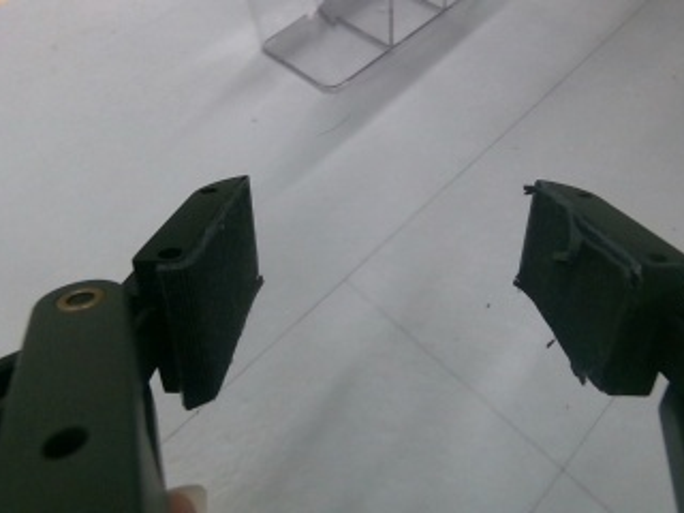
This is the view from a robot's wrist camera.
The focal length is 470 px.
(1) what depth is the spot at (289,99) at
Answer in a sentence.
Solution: Measured from the camera, the spot at (289,99) is 8.9 in away.
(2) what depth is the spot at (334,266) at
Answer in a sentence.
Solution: Measured from the camera, the spot at (334,266) is 6.9 in away.
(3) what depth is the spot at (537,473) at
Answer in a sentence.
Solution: Measured from the camera, the spot at (537,473) is 5.2 in away.
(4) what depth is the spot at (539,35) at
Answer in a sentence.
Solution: Measured from the camera, the spot at (539,35) is 9.1 in away.
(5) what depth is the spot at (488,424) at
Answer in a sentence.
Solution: Measured from the camera, the spot at (488,424) is 5.6 in away.
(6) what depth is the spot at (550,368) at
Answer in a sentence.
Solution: Measured from the camera, the spot at (550,368) is 5.8 in away.
